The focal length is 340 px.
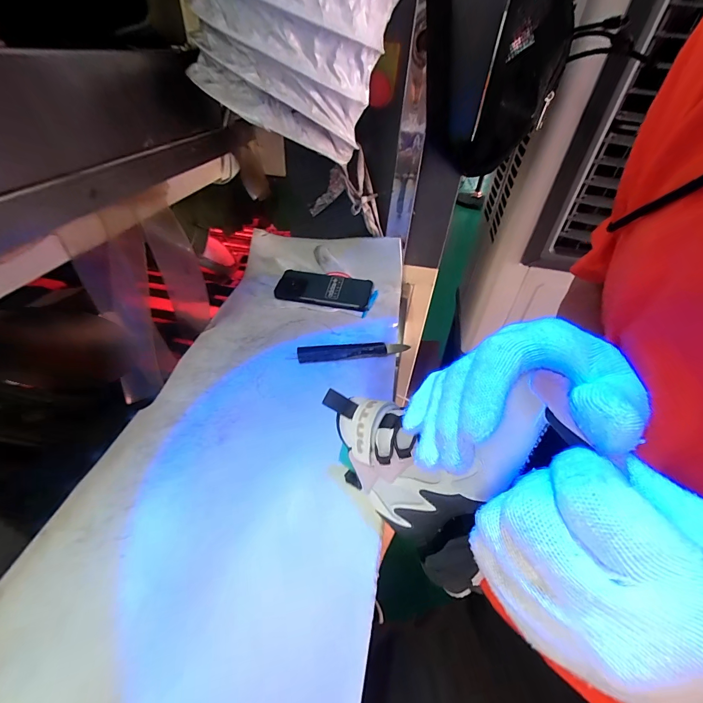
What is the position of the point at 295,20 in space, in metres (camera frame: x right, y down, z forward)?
(-0.051, -0.306, 0.316)

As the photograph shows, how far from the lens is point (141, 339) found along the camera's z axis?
1.710 ft

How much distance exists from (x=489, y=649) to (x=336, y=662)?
0.220m

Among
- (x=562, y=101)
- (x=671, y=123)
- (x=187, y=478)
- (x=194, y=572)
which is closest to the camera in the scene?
(x=671, y=123)

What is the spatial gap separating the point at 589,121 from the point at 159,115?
622mm

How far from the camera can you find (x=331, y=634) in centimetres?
27.2

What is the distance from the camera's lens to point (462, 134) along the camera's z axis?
1.691 ft

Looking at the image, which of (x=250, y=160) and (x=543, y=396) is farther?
(x=250, y=160)

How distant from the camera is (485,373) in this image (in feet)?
0.595

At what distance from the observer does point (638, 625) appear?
0.379 ft

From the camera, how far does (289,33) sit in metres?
0.326

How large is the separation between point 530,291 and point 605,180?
23.2 centimetres

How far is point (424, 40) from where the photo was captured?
445 millimetres

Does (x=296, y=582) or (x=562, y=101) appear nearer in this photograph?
(x=296, y=582)

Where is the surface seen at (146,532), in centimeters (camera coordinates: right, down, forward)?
(-18.6, 16.5, 31.1)

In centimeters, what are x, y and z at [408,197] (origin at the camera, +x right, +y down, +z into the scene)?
(9.5, -25.6, 57.1)

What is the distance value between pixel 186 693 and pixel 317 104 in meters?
0.535

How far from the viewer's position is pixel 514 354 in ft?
0.594

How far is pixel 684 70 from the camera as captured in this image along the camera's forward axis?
0.209 m

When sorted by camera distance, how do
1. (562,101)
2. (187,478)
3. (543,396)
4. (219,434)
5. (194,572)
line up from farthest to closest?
(562,101)
(219,434)
(187,478)
(194,572)
(543,396)

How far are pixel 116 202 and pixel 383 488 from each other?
364 millimetres

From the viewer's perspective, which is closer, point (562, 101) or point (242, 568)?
point (242, 568)

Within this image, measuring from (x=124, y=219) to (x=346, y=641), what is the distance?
0.432 metres
